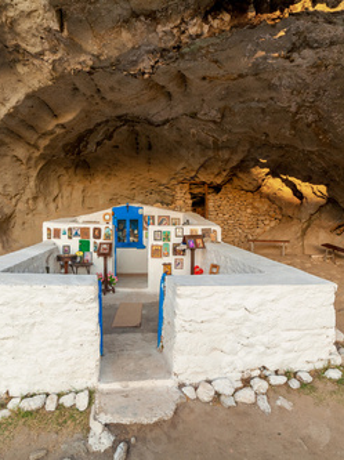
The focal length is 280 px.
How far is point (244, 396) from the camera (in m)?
2.887
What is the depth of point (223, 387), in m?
2.984
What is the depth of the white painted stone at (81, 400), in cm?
283.8
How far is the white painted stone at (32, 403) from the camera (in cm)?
281.8
